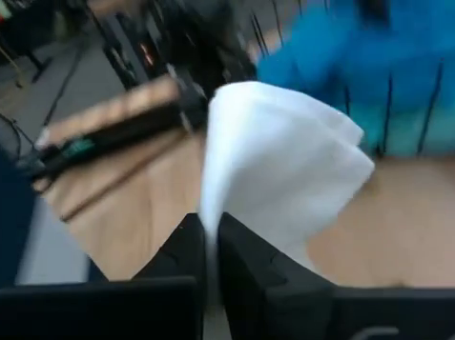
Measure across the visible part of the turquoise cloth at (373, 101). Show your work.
Physical size ≈ 10.9 cm
Opposite edges: (373, 26), (373, 150)
Size in pixels = 150 − 26 = 124 px
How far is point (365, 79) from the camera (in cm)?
24.3
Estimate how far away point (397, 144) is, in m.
0.274
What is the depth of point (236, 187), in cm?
11.2
